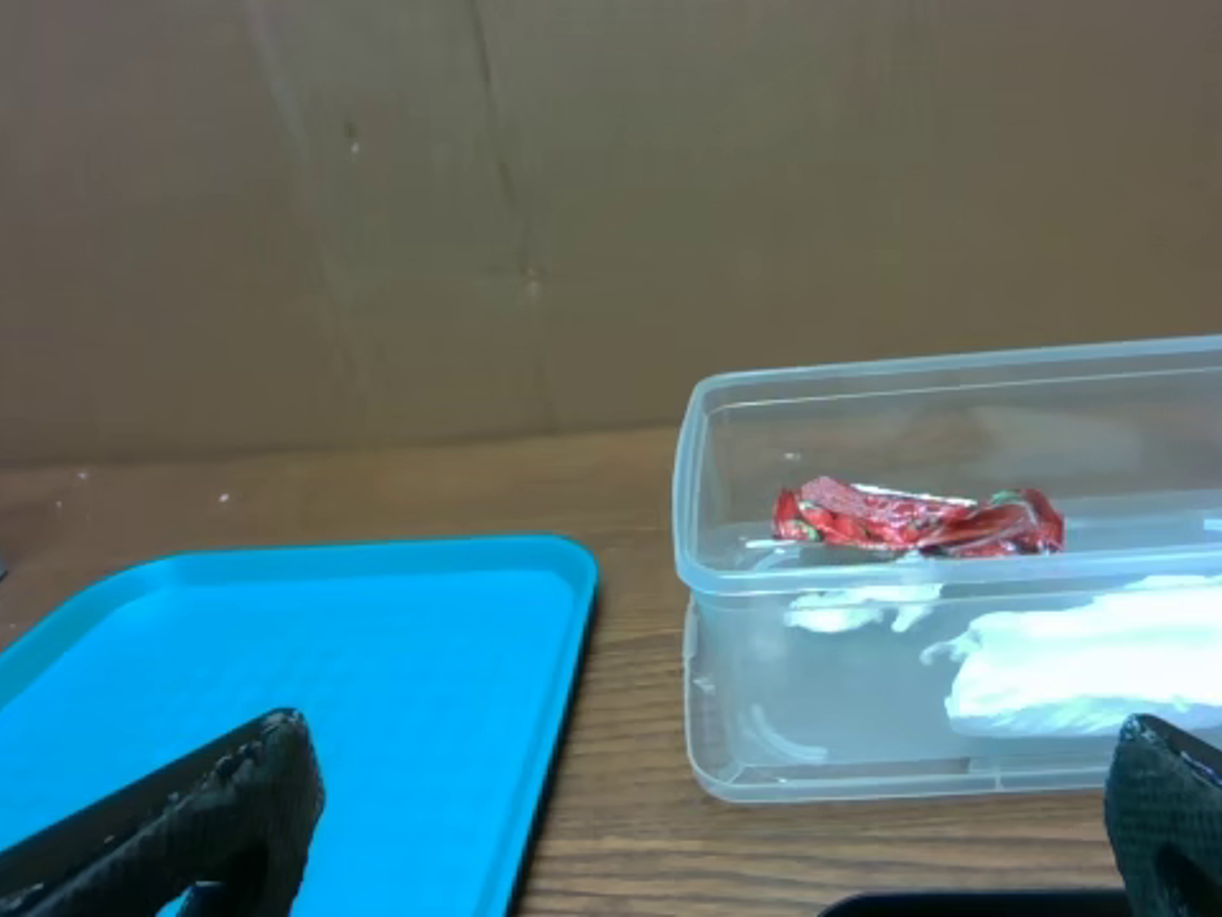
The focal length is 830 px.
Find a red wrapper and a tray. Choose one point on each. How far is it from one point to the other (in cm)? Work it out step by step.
Red wrapper: pixel (836, 513), depth ~ 39.8 cm
Tray: pixel (413, 638), depth ~ 42.4 cm
Gap across the image ~ 22.3 cm
Depth gap = 42.4 - 39.8 = 2.6 cm
Total distance = sqrt(gap across the image**2 + depth gap**2) = sqrt(22.3**2 + 2.6**2) = 22.5 cm
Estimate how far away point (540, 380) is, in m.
0.639
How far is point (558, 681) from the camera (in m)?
0.367
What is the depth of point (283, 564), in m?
0.486
